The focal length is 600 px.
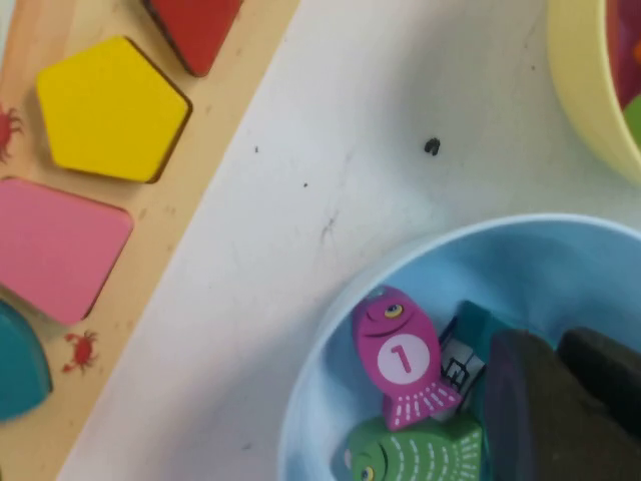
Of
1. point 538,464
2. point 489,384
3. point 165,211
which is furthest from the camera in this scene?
point 165,211

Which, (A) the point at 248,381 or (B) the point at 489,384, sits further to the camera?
(A) the point at 248,381

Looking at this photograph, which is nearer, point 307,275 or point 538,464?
point 538,464

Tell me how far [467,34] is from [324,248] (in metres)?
0.07

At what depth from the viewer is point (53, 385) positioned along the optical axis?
0.553 ft

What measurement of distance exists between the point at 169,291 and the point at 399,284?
65 mm

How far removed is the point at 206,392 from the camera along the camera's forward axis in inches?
7.09

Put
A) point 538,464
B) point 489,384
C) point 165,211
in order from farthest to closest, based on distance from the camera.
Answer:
point 165,211
point 489,384
point 538,464

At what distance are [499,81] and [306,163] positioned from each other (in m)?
0.06

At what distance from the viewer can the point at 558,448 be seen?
7.0 centimetres

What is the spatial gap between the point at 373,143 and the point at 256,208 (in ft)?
0.12

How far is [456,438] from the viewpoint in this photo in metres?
0.17

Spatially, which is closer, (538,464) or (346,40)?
(538,464)

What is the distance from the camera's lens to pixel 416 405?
16.8 cm

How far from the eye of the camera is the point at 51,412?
170 millimetres

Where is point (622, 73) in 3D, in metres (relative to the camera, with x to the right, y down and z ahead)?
(0.088, -0.050, 0.174)

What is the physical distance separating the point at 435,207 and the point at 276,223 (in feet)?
0.15

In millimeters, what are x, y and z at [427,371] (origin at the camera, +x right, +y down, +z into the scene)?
(31, 34, 167)

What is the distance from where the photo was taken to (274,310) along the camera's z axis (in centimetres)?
17.9

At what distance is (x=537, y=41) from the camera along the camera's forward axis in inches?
6.90

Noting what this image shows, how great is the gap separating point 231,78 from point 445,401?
4.14 inches

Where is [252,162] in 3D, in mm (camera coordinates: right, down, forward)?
(-17, -24, 170)

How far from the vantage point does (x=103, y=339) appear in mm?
169
